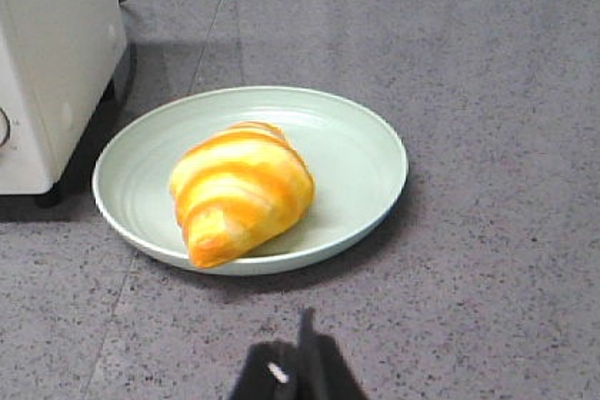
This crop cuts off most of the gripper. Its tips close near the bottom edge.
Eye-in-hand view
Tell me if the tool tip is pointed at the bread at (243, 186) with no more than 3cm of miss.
nope
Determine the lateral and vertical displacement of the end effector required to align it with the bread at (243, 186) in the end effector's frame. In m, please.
It's 0.025m to the left and 0.052m down in the gripper's frame.
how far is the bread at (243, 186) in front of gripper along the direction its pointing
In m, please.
The bread at (243, 186) is 0.253m ahead.
